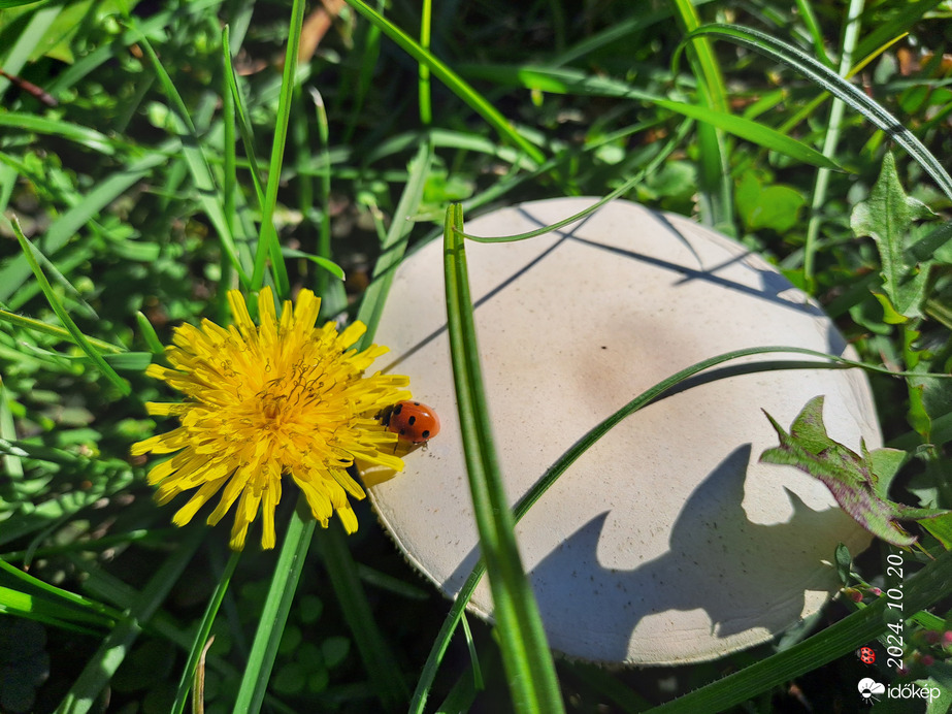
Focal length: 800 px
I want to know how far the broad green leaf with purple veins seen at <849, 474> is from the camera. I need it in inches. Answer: 3.6in
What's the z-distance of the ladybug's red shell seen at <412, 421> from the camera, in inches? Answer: 3.7in
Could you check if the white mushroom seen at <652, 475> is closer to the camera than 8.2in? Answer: yes
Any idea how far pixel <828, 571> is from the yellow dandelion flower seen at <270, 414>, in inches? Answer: 2.7in
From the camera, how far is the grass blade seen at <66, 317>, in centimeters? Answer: 10.2cm
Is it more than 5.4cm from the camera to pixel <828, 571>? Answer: yes
